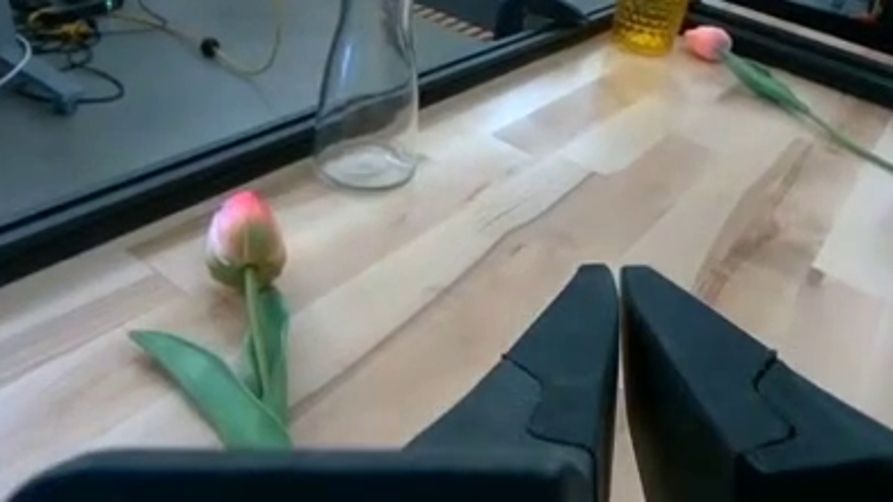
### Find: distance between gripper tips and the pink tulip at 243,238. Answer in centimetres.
Approximately 25.0 centimetres.

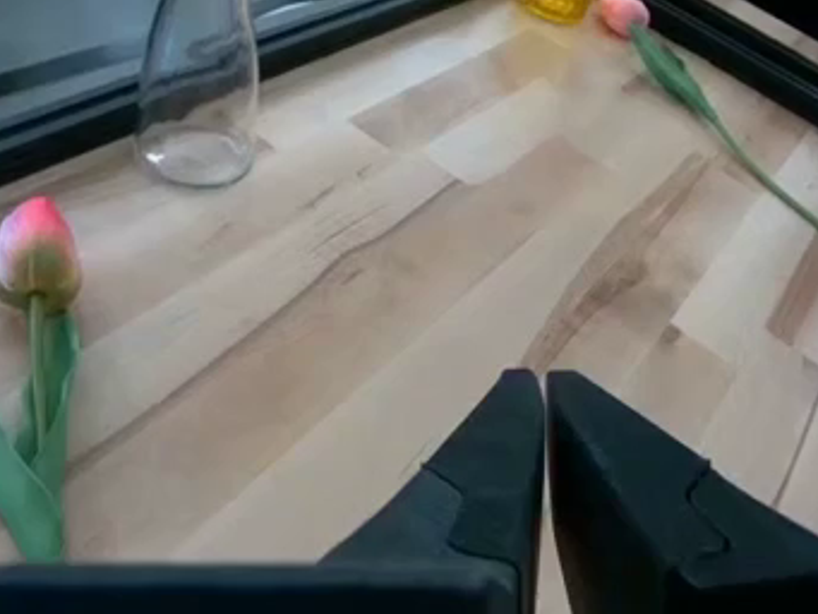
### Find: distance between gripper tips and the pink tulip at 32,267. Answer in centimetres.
Approximately 25.7 centimetres.

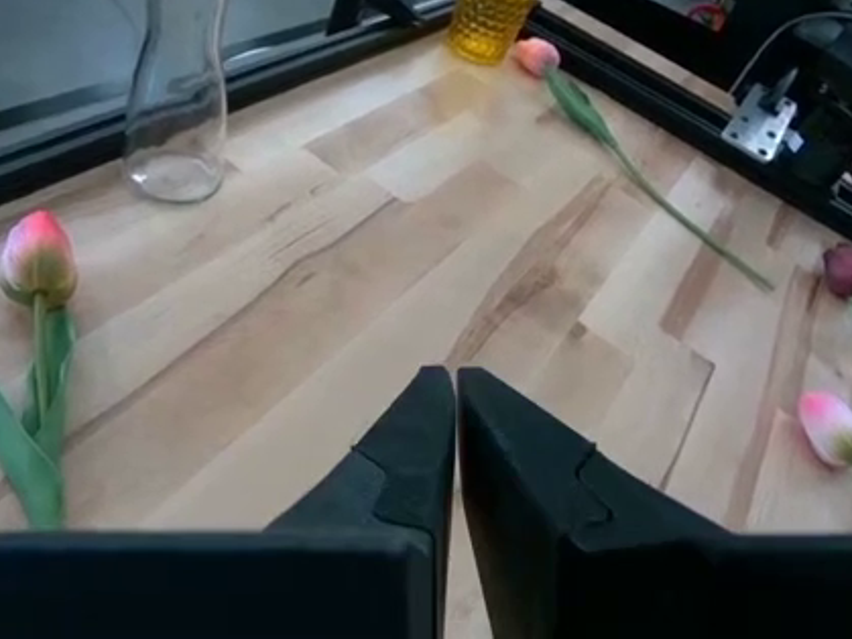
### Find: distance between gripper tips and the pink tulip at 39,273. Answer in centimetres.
Approximately 25.2 centimetres.

